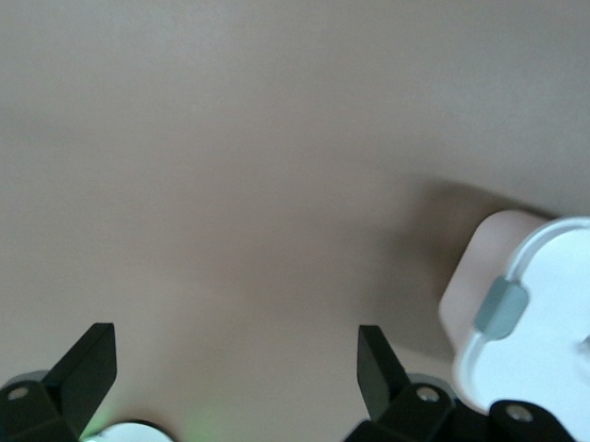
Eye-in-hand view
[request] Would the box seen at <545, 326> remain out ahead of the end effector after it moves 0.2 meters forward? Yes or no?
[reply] Yes.
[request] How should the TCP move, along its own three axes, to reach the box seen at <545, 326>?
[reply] Right 0.308 meters, then down 0.103 meters, then forward 0.258 meters.
